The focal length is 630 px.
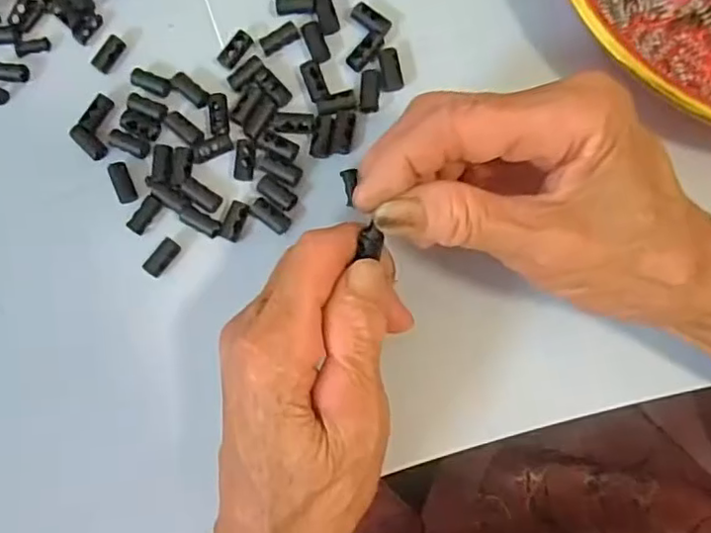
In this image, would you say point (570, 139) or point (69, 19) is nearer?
point (570, 139)

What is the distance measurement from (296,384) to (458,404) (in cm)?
9.5

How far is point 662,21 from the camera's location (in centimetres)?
27.7

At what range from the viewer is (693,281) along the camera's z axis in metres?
0.203

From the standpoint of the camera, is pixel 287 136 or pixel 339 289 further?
pixel 287 136

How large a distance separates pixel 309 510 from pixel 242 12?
0.741 ft

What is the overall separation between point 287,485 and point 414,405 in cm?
8.3

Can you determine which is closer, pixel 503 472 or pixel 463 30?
pixel 463 30

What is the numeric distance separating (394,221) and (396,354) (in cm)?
7.8

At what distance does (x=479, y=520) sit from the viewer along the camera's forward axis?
0.387m

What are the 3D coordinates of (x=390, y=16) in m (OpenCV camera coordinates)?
(0.015, -0.115, 0.287)

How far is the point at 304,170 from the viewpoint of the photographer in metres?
0.281

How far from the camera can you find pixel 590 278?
0.667ft

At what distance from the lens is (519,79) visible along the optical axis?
28.5cm

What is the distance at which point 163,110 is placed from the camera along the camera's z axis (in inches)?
11.21

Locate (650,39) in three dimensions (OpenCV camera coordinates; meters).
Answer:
(0.123, -0.097, 0.276)

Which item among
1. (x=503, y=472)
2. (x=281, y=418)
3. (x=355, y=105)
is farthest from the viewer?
(x=503, y=472)

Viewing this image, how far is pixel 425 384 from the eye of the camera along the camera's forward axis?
0.269 metres

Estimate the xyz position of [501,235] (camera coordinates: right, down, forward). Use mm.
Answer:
(45, -10, 204)

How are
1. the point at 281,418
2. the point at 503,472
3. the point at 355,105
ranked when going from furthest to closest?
the point at 503,472, the point at 355,105, the point at 281,418

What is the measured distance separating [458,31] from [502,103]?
4.12 inches

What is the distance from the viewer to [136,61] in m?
0.290

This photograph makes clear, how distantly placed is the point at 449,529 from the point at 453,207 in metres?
0.252
